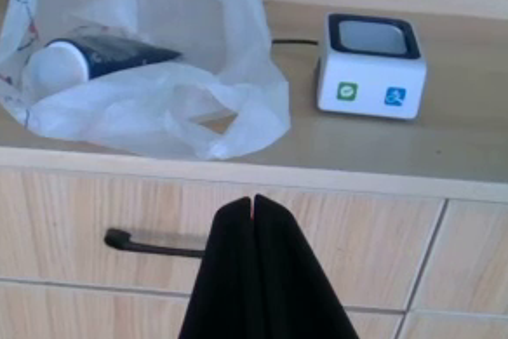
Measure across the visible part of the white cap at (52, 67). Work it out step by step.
Physical size ≈ 5.5 cm
Edges: (23, 79), (82, 57)
Size in pixels = sqrt((82 - 23)^2 + (79 - 57)^2) = 63 px
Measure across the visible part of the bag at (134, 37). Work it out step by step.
Physical size ≈ 24.1 cm
Edges: (0, 37), (270, 37)
Size in pixels = 270 - 0 = 270 px
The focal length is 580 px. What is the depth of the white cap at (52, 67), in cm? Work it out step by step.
Distance from the camera = focal length * physical size / size in pixels = 580 * 5.5 / 63 = 50.6 cm
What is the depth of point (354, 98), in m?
0.543
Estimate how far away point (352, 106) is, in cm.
54.7
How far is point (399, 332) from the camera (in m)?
0.583
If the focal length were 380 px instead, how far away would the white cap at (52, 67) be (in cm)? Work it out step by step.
Distance from the camera = focal length * physical size / size in pixels = 380 * 5.5 / 63 = 33.2 cm
